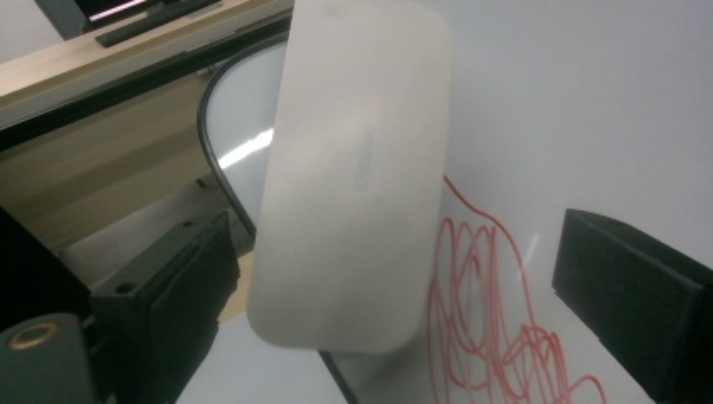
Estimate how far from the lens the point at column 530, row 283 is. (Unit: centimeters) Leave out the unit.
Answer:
16.9
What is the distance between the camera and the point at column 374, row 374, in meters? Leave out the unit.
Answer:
0.149
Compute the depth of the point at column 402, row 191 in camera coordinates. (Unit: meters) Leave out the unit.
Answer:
0.142
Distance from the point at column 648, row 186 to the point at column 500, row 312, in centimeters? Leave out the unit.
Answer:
11.0
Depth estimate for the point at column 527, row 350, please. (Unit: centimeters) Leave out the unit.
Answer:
16.6
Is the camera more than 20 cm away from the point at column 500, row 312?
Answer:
No.
